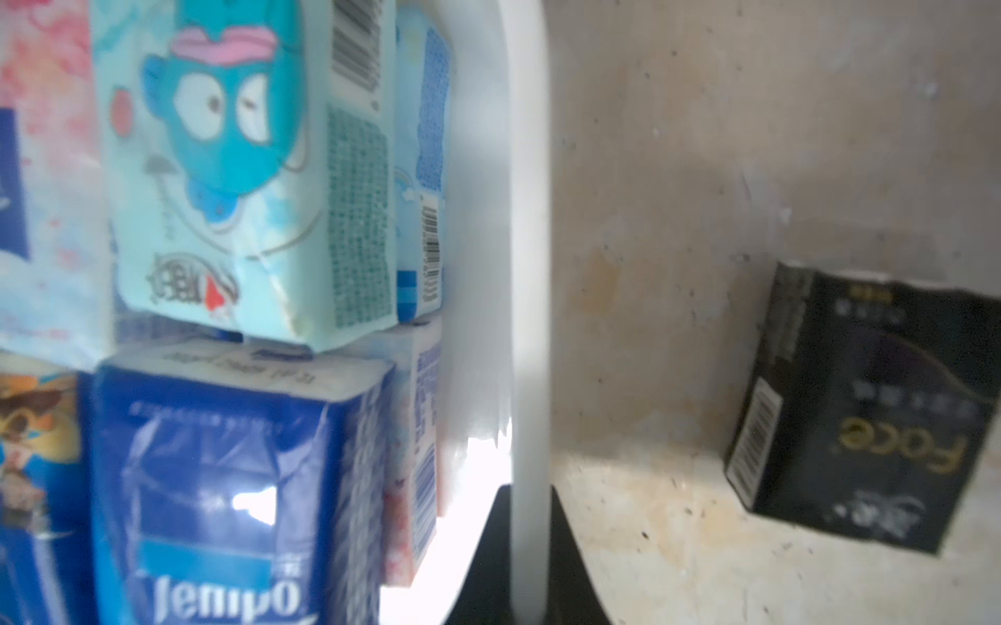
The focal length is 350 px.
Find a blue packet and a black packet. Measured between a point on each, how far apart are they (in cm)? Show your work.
Blue packet: pixel (241, 439), depth ~ 6.2 cm
Black packet: pixel (867, 415), depth ~ 8.3 cm
Offset across the image ~ 13.2 cm
Depth offset = 8.3 - 6.2 = 2.1 cm
Distance = sqrt(offset across the image**2 + depth offset**2) = sqrt(13.2**2 + 2.1**2) = 13.4 cm
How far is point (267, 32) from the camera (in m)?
0.052
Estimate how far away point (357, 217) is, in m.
0.067
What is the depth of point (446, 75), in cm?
9.8
